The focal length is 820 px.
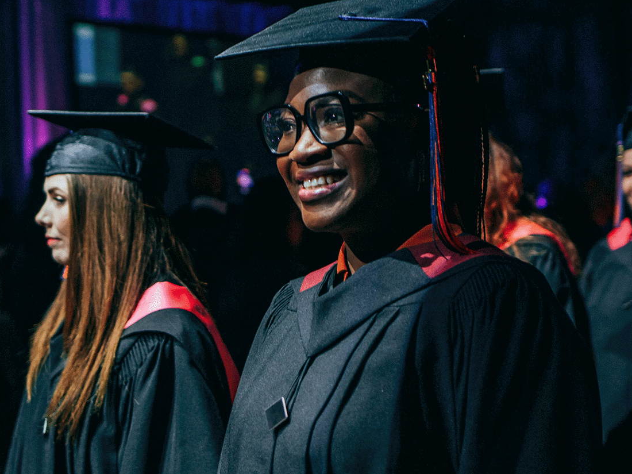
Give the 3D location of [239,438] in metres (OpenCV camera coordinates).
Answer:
(-0.13, 0.33, 1.35)

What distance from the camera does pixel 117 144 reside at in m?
2.25

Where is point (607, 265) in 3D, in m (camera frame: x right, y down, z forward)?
(1.45, 0.14, 4.03)

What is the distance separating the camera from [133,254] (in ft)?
7.07

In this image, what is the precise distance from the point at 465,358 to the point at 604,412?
9.26ft

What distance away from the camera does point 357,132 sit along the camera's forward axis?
126 cm

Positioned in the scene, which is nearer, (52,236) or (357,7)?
(357,7)

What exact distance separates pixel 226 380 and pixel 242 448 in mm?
698

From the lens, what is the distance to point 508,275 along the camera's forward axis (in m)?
1.17

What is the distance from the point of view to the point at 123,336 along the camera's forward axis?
2.03 meters

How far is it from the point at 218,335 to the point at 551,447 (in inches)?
46.2

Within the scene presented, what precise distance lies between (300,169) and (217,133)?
25.5 feet

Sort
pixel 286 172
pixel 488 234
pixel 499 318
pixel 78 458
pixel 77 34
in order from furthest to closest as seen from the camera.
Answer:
pixel 77 34 > pixel 488 234 > pixel 78 458 > pixel 286 172 > pixel 499 318

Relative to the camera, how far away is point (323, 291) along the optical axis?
1.41 meters

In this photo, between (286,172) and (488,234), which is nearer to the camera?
(286,172)

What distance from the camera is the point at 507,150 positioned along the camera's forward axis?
3.40 metres

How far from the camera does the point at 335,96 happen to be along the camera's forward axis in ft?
4.10

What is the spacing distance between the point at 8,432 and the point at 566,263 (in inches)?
103

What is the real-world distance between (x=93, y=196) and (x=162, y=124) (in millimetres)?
271

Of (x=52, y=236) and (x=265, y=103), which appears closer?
(x=52, y=236)

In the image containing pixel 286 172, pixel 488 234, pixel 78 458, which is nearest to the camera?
pixel 286 172

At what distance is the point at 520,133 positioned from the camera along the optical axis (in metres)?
9.59

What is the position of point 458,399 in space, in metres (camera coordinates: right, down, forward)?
(0.20, 0.22, 1.13)
